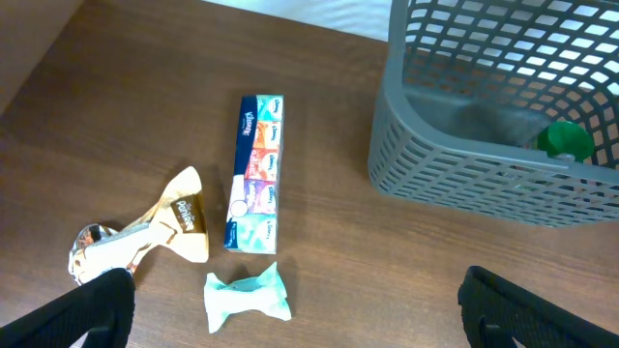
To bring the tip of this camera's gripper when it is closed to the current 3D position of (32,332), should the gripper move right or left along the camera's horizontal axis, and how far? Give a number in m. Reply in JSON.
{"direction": "left", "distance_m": 0.052}

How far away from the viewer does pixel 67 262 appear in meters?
0.48

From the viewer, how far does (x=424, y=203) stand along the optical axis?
1.789 feet

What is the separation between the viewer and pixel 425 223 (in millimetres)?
543

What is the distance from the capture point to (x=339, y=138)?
593 millimetres

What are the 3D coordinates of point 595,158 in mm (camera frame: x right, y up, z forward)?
(465, 27, 507)

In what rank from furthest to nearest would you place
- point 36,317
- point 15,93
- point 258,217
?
point 15,93 → point 258,217 → point 36,317

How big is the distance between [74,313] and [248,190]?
0.41 m

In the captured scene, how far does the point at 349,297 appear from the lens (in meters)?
0.49

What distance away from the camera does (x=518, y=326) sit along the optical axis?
0.07 metres

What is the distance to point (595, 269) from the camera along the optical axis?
1.748 ft

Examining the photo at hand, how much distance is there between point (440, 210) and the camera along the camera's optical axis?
55.4 centimetres

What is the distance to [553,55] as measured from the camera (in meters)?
0.49

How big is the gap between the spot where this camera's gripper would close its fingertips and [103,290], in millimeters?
54

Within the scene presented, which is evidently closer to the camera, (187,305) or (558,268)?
(187,305)

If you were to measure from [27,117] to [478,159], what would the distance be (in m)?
0.73

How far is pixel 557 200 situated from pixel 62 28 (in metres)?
0.92

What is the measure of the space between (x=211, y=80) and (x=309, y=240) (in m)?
0.37

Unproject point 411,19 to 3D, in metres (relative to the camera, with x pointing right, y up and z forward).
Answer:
(0.154, 0.236, 0.476)

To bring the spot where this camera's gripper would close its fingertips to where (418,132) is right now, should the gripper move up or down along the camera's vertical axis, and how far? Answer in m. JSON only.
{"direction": "up", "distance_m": 0.072}

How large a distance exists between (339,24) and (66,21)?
1.888 feet

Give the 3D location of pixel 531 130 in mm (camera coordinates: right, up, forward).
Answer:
(428, 85, 602)

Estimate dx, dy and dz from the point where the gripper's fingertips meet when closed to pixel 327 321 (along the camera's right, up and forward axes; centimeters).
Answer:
(2.7, -18.9, 37.9)

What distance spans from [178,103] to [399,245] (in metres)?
0.48

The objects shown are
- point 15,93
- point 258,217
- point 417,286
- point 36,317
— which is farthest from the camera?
point 15,93

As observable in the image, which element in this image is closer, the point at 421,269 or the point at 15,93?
the point at 421,269

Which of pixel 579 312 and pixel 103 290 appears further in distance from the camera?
pixel 579 312
